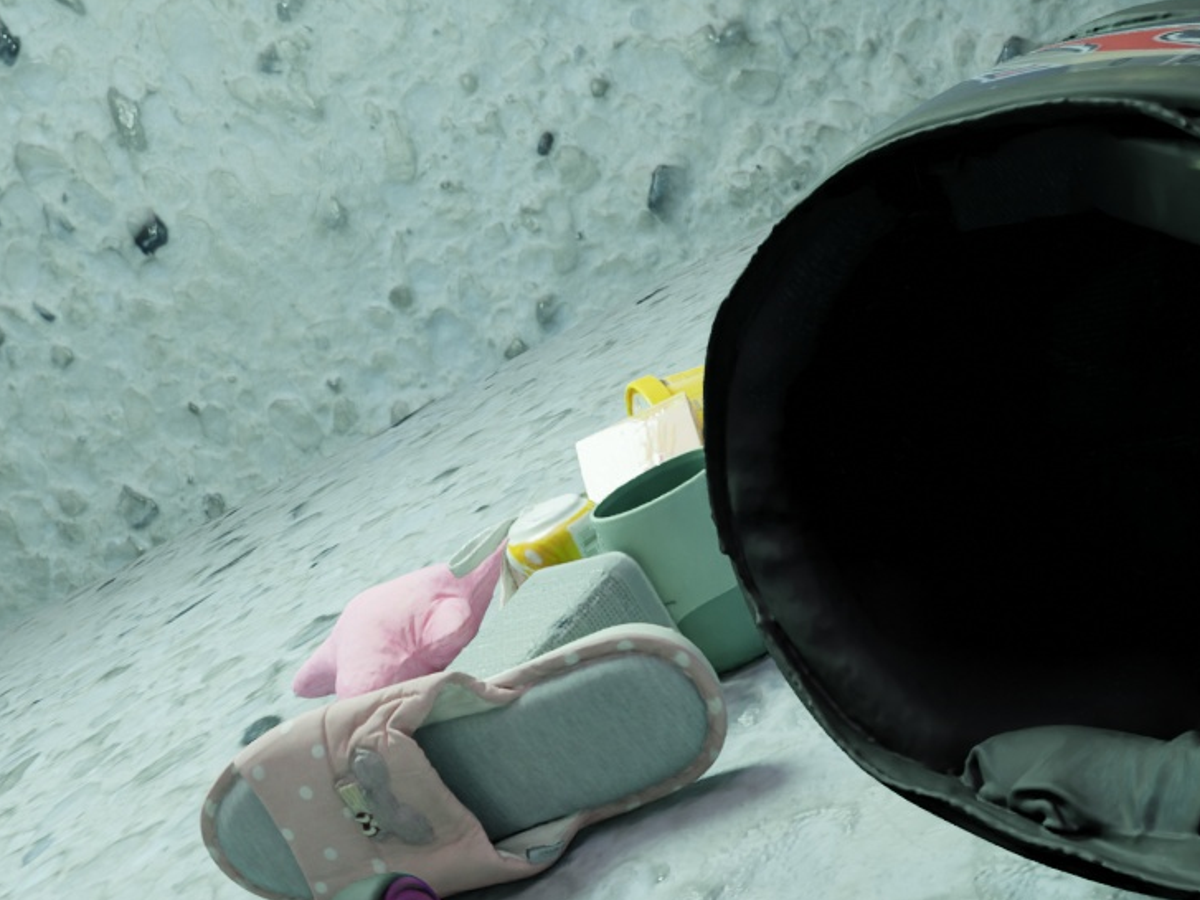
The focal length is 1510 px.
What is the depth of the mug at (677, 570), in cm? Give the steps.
Opposite edges: (659, 464), (726, 673)
True span ≈ 12.2 cm
Span in pixels = √((726 - 659)² + (673 - 464)²) = 219 px
Depth = focal length × true span / span in pixels = 1510 × 12.2 / 219 = 84.1 cm
